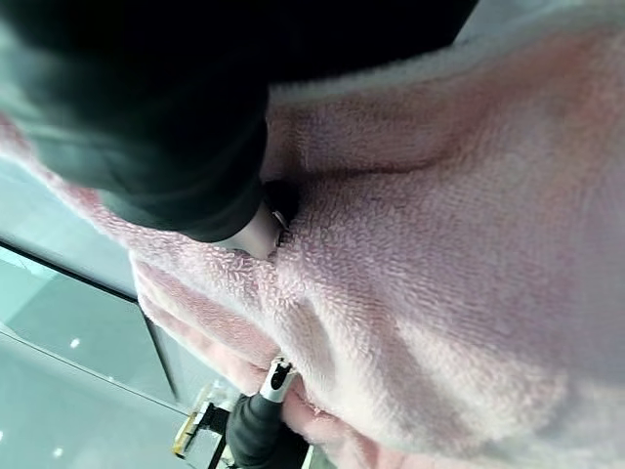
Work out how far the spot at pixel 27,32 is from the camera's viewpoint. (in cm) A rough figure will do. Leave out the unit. 4
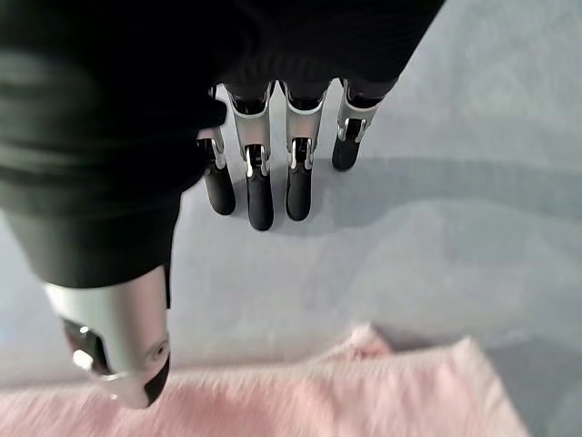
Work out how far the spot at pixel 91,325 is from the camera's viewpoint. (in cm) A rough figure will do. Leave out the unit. 6
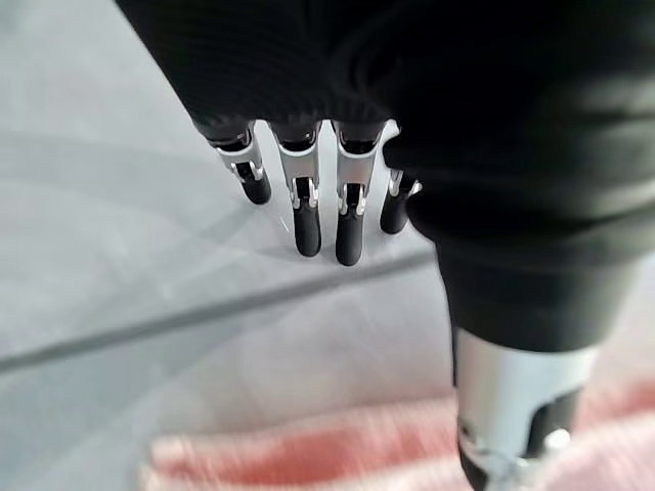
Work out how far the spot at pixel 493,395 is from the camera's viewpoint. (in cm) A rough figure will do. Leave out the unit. 7
